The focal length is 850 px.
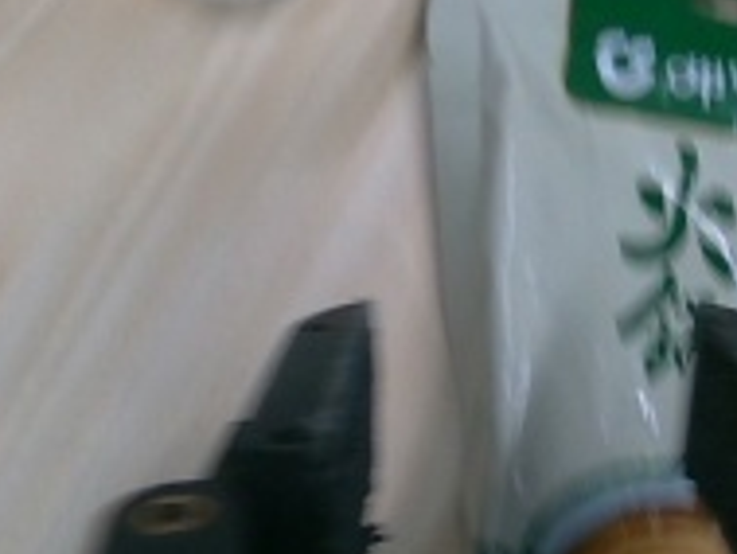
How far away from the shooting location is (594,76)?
6.48 inches

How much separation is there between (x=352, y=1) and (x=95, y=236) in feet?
0.236

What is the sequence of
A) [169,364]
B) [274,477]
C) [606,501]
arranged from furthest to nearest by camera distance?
[169,364] > [606,501] > [274,477]

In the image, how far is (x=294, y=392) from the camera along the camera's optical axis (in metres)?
0.083

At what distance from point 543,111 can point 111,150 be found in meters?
0.085

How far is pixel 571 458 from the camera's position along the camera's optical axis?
140 mm

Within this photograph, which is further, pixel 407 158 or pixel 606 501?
pixel 407 158

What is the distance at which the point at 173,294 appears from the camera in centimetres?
16.2

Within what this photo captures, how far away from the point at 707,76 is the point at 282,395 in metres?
0.121

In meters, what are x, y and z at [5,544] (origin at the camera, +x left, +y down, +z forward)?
(0.060, 0.045, 0.145)

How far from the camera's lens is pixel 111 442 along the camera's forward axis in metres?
0.152

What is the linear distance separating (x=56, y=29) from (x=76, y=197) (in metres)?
0.039

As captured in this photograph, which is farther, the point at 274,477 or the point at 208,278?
the point at 208,278

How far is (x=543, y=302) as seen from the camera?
15.1cm

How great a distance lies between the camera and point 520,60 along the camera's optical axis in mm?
168

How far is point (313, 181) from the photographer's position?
169 millimetres

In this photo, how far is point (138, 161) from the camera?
0.172 metres

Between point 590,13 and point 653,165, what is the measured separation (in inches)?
1.42

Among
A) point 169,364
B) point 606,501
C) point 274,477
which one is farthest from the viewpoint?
point 169,364

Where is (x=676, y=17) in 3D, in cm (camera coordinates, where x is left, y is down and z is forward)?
(-6.3, -5.3, 16.8)

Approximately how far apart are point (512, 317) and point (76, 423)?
0.260ft

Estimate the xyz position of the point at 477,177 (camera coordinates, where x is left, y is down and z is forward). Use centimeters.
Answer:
(-2.2, -1.9, 16.7)

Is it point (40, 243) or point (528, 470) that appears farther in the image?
point (40, 243)
